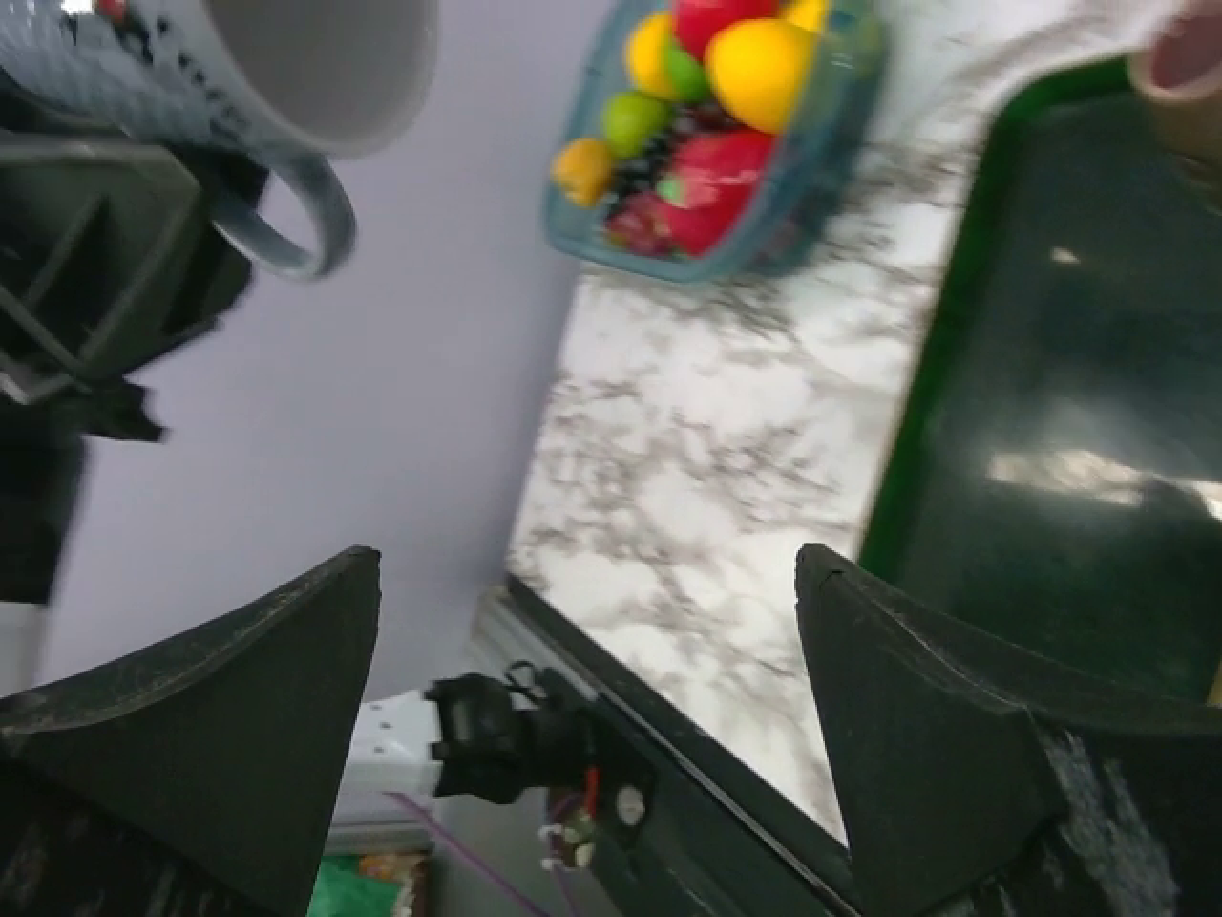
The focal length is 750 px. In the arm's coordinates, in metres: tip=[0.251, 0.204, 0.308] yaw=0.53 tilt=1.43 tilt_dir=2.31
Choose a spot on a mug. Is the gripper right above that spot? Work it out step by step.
Mug: at (249, 67)
Spot straight below the gripper: (1201, 681)
Error right in the image ≈ 0.002 m
Error up in the image ≈ 0.085 m
Image right, in the arm's axes = (cos(yaw), sin(yaw)) = (cos(0.53), sin(0.53)) = (0.863, 0.506)
Image up, in the arm's axes = (-sin(yaw), cos(yaw)) = (-0.506, 0.863)
Move = error right · image right + error up · image up = 0.002 · (0.863, 0.506) + 0.085 · (-0.506, 0.863) = (-0.041, 0.074) m
Target = tip + move = (0.251, 0.204) + (-0.041, 0.074) = (0.210, 0.278) m
Length of the move = √((-0.041)² + 0.074²) = 0.085 m
Lined up (within 0.02 m)? 0.085 ≥ 0.02, so no
